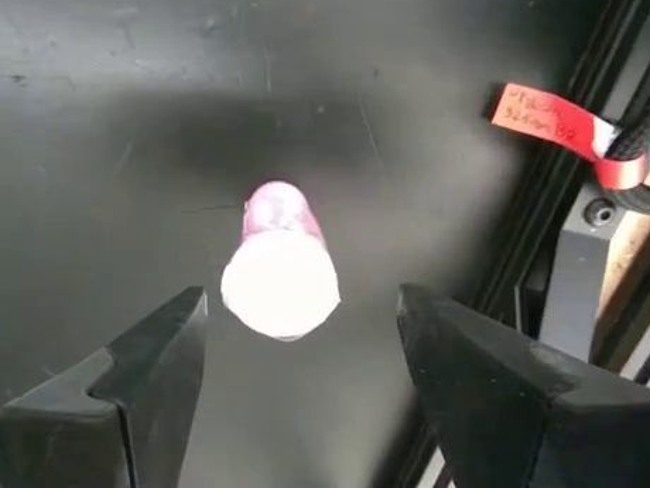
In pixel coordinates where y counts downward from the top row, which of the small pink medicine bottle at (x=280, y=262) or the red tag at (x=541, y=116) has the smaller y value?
the red tag
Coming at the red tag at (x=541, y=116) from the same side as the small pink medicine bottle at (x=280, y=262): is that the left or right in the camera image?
left
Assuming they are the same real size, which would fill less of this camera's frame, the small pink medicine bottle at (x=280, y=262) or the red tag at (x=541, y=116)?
the red tag
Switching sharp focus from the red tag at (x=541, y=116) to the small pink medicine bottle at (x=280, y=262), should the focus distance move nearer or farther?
nearer
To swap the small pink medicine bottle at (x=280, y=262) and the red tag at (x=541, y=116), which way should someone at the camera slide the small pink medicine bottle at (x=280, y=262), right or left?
right
